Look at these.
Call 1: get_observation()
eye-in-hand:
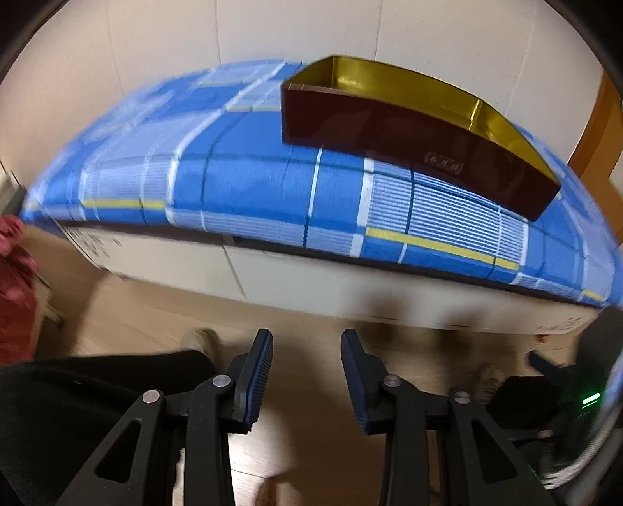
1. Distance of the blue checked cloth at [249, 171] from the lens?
About 198 mm.
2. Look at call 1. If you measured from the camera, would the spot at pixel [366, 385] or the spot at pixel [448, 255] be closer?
The spot at pixel [366, 385] is the nearer one.
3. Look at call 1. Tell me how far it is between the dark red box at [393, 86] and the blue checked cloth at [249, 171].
Roughly 352 mm.
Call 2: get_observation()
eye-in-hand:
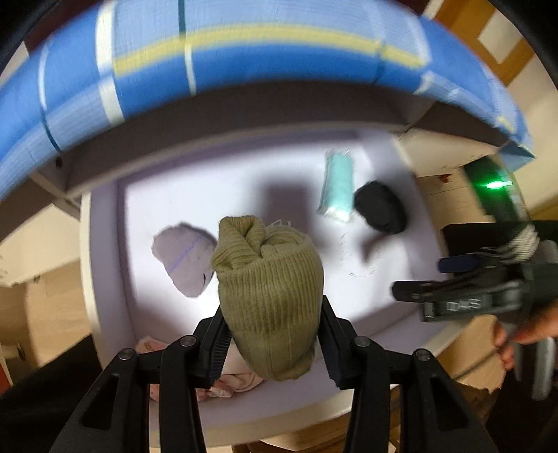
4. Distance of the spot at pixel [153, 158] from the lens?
Close to 198 mm.
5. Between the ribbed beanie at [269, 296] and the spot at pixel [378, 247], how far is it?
Somewhere around 281 mm.
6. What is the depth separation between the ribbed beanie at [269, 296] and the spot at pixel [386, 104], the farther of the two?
182 mm more distance.
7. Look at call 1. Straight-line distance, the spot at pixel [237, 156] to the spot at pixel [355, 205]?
My estimate is 119 mm.
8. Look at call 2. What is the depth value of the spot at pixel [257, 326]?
Roughly 82 mm from the viewpoint.
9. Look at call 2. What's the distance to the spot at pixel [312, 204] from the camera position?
It's 309 mm away.
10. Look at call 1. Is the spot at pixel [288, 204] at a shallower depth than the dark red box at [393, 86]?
Yes.
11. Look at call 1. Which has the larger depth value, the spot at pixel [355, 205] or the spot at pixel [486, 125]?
The spot at pixel [486, 125] is farther.
